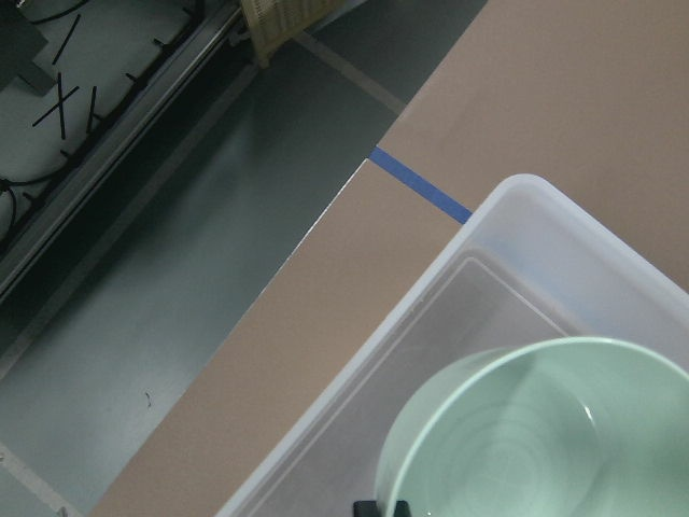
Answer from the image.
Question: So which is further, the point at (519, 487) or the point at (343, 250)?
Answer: point at (343, 250)

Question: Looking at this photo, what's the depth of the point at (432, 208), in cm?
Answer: 30.6

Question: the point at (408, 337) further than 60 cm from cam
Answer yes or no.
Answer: No

